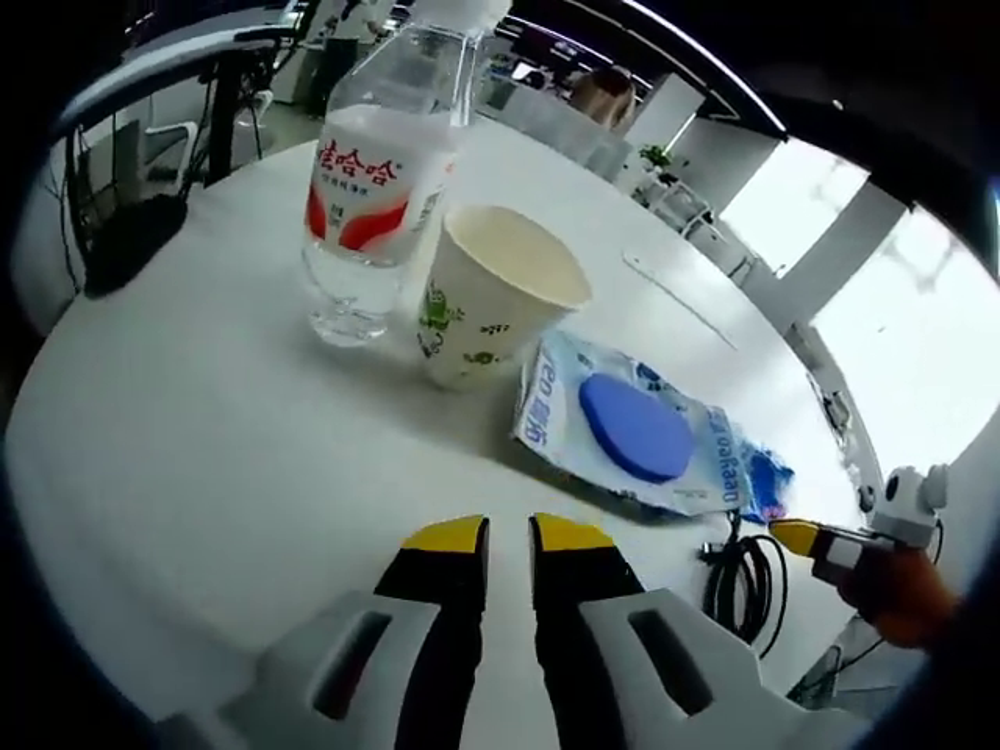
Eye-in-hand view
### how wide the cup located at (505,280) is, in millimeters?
57mm

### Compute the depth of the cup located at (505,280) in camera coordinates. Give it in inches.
4.5in

